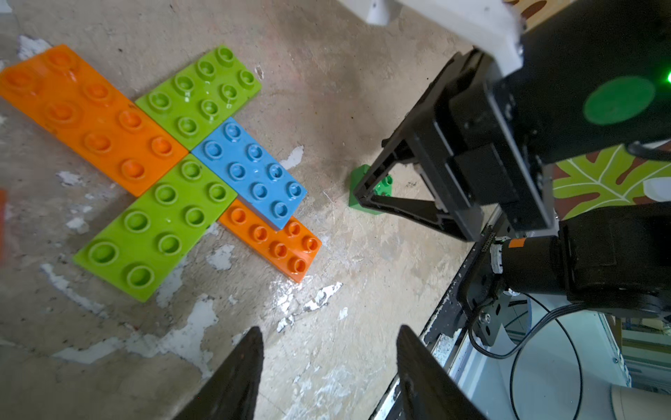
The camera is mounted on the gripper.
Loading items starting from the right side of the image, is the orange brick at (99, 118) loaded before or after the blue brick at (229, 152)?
after
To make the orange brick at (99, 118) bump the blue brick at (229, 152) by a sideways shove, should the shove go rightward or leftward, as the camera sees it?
rightward
